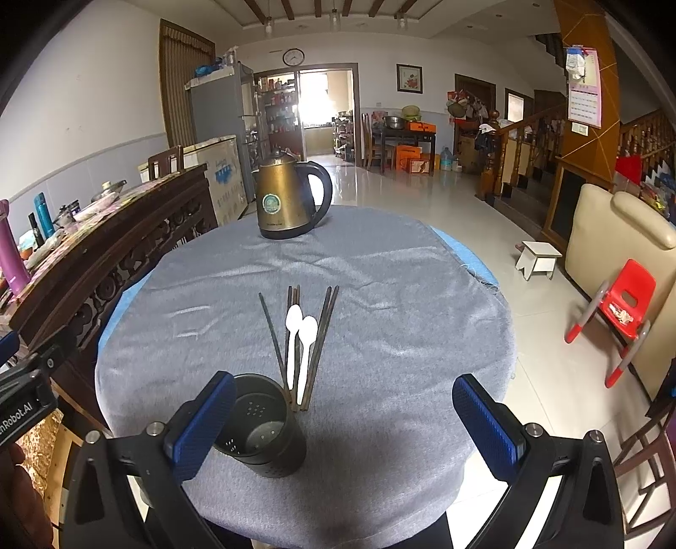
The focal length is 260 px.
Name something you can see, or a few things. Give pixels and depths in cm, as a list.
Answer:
- bronze electric kettle (287, 201): 60.0 cm
- white stool (539, 258): 134.6 cm
- dark perforated utensil holder (264, 427): 26.7 cm
- round table (402, 338): 37.4 cm

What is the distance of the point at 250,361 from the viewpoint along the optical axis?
1.152 feet

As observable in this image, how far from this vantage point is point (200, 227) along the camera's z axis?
958mm

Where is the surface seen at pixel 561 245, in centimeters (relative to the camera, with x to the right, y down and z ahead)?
(177.1, -42.7, 150.9)

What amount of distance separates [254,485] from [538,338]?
141.5 cm

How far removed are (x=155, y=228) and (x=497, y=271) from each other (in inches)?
74.01

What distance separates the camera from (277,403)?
0.801ft

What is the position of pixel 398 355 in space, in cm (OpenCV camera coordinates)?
(7.8, 8.1, 35.1)

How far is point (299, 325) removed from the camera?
383 millimetres

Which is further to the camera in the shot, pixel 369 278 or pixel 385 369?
pixel 369 278

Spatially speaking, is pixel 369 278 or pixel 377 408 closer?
pixel 377 408

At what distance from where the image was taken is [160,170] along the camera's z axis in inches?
45.83

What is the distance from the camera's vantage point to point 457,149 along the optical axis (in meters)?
4.037

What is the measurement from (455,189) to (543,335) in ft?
8.746

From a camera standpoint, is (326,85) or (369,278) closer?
(369,278)

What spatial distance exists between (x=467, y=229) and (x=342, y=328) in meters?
2.104

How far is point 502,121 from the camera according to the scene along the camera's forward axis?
2131 millimetres

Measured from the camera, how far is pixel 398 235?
633 millimetres
